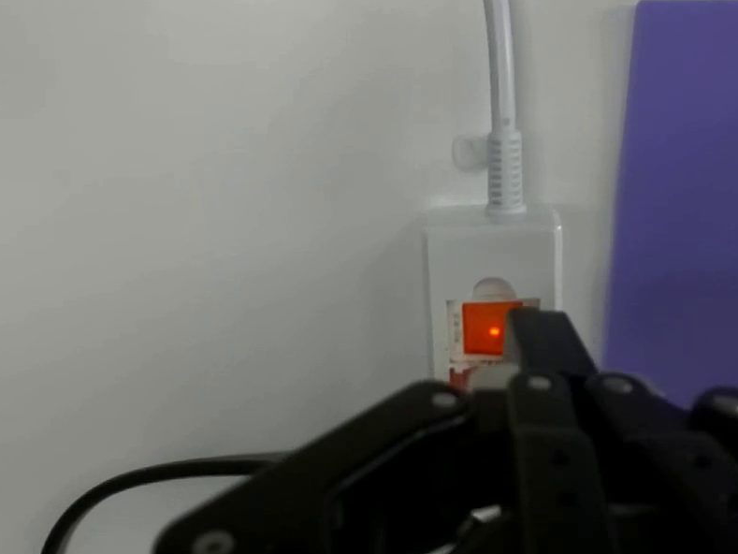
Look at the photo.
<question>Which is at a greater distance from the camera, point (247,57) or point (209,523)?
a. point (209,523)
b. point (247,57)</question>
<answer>b.</answer>
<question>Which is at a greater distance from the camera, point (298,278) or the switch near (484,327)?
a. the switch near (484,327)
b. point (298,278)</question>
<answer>b.</answer>
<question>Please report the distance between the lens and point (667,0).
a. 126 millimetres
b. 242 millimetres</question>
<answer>b.</answer>
